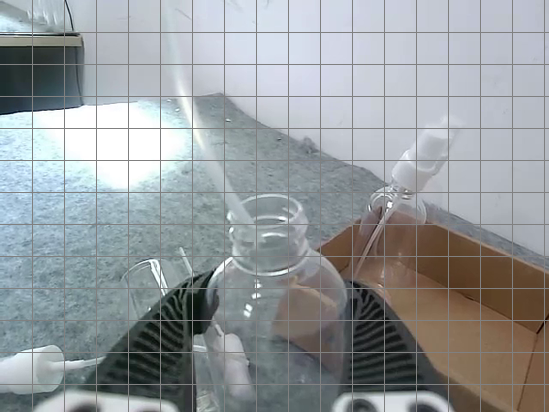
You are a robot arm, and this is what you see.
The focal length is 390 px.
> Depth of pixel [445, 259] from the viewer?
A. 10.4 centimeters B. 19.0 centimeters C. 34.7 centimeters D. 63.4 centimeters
C. 34.7 centimeters
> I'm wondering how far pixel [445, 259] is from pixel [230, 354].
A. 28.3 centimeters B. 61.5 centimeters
A. 28.3 centimeters
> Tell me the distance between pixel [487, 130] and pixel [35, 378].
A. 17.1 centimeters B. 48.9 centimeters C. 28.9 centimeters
B. 48.9 centimeters
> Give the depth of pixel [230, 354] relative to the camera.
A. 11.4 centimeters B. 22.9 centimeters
A. 11.4 centimeters
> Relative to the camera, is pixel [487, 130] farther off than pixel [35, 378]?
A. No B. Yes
B. Yes
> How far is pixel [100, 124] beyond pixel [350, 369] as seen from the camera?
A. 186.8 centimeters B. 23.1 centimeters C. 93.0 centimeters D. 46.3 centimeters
D. 46.3 centimeters
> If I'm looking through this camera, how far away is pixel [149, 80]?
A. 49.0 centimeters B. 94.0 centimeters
B. 94.0 centimeters
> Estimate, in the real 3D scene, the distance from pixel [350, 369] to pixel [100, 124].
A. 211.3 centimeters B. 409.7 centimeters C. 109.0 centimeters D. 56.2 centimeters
D. 56.2 centimeters
